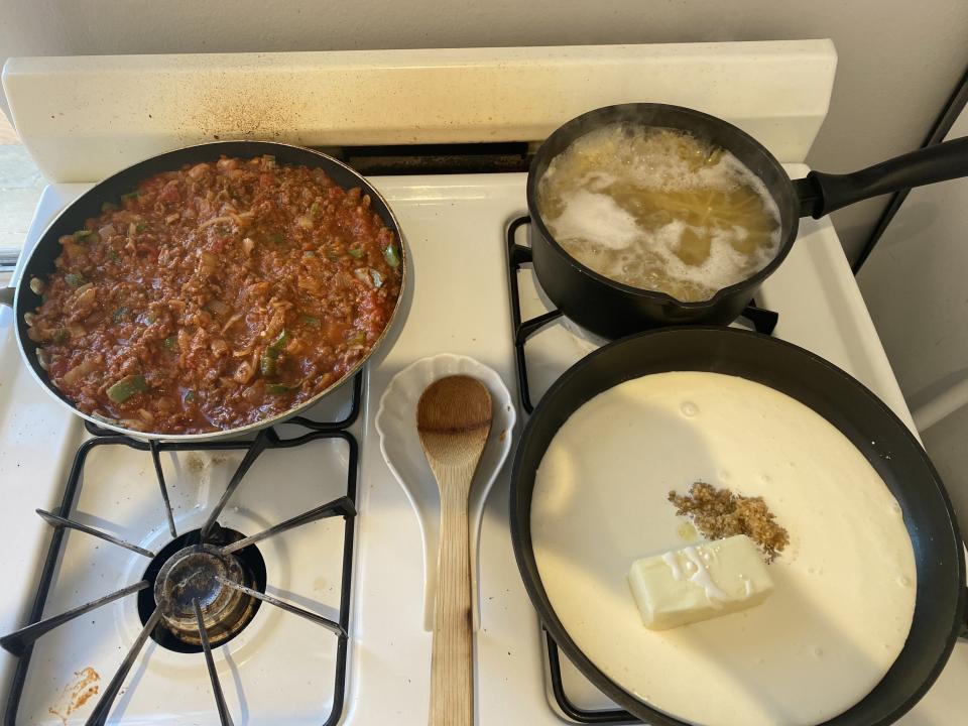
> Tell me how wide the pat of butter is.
Roughly 45 millimetres.
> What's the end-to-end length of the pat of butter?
Roughly 80 millimetres.
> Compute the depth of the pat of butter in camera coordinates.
Roughly 500 millimetres.
